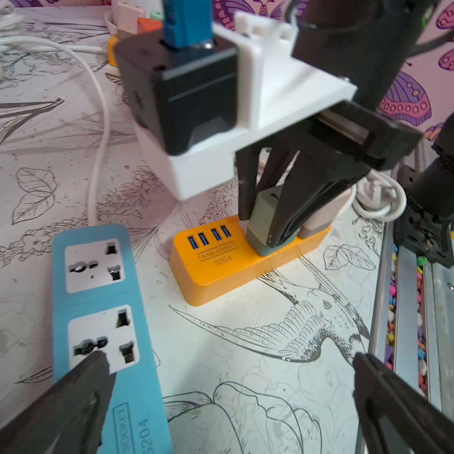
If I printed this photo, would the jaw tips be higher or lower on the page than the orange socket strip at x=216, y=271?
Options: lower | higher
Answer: lower
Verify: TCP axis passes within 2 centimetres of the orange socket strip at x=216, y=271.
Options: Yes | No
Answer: No
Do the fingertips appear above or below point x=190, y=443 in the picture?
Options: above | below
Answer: above
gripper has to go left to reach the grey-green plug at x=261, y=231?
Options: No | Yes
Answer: No
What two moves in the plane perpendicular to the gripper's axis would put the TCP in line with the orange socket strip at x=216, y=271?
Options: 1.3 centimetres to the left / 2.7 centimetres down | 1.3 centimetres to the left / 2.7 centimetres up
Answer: 1.3 centimetres to the left / 2.7 centimetres down
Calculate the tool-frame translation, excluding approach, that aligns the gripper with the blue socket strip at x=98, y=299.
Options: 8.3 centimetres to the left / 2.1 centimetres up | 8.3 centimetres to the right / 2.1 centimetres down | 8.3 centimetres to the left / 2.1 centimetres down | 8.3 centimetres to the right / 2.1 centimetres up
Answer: 8.3 centimetres to the left / 2.1 centimetres down
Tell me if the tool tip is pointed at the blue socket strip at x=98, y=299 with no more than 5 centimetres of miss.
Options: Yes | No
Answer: No
